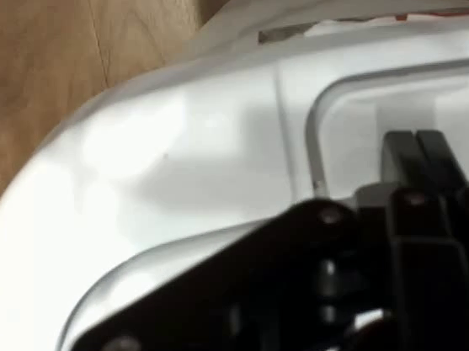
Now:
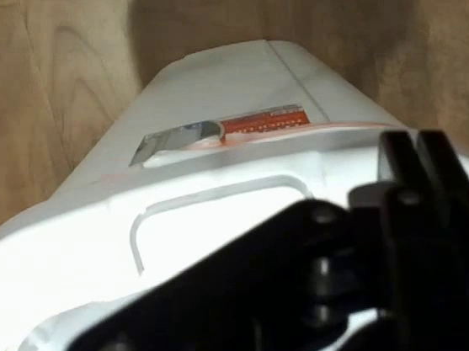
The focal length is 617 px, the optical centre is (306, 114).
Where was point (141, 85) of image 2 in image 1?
[203, 20]
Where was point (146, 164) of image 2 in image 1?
[305, 35]
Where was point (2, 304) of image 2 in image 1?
[88, 227]
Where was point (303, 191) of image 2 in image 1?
out of view
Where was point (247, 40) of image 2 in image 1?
out of view
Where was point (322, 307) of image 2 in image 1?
on the gripper
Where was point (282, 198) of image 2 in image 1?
out of view
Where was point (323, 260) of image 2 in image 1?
on the gripper
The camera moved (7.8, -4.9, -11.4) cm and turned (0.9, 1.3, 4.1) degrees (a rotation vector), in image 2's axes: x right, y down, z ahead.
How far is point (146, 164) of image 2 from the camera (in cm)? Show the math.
Match in image 1: (305, 35)
Lens distortion: small
Corrected for the turn = (305, 35) rotated by (-0.9, -1.3, -4.1) degrees = (286, 46)
Shift in x = 286 − 146 = 140 px
Pixels from centre = 286 − 306 = -20 px
Depth = (focal length × move right − pixels from centre × move ahead) ÷ shift = (617 × 7.8 − (-20) × (-11.4)) ÷ 140 = (4812.6 − 228) ÷ 140 = 4584.6 ÷ 140 = 32.7 cm
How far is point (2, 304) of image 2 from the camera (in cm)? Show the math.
Match in image 1: (88, 227)
Lens distortion: small
Corrected for the turn = (88, 227) rotated by (-0.9, -1.3, -4.1) degrees = (81, 254)
Shift in x = 81 − 2 = 79 px
Pixels from centre = 81 − 306 = -225 px
Depth = (focal length × move right − pixels from centre × move ahead) ÷ shift = (617 × 7.8 − (-225) × (-11.4)) ÷ 79 = (4812.6 − 2565) ÷ 79 = 2247.6 ÷ 79 = 28.5 cm
